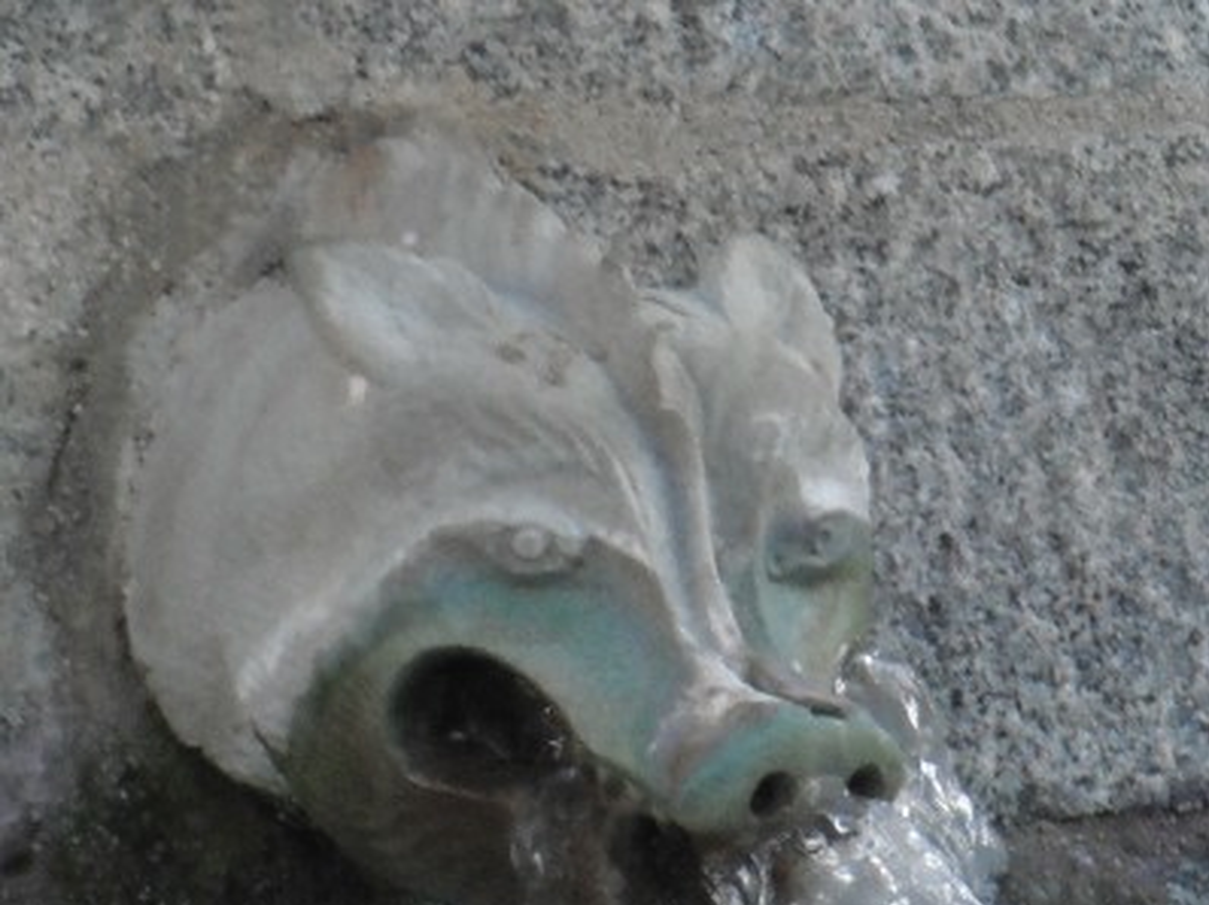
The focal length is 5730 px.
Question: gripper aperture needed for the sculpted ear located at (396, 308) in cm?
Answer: Roughly 4 centimetres

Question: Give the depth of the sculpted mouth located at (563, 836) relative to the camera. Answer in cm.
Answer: Roughly 191 centimetres

